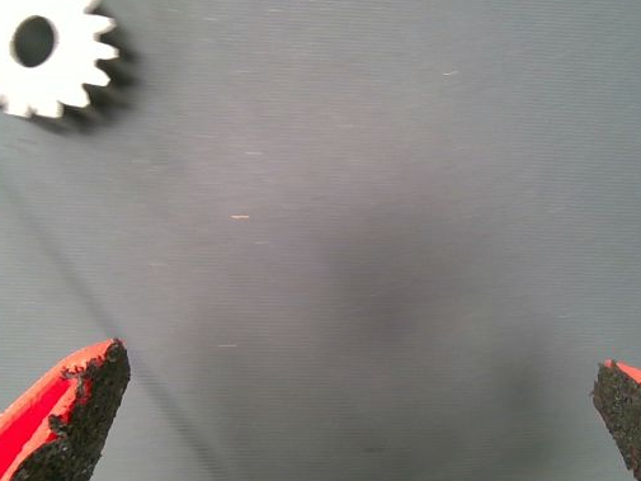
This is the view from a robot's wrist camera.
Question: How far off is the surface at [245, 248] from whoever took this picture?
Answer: I'd estimate 158 mm.

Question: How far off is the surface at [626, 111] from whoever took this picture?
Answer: I'd estimate 165 mm.

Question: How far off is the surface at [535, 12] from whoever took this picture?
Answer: I'd estimate 163 mm.

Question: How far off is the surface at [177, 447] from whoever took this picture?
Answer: I'd estimate 157 mm.

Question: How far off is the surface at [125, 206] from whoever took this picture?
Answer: I'd estimate 155 mm.

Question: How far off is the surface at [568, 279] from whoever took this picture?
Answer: I'd estimate 164 mm.

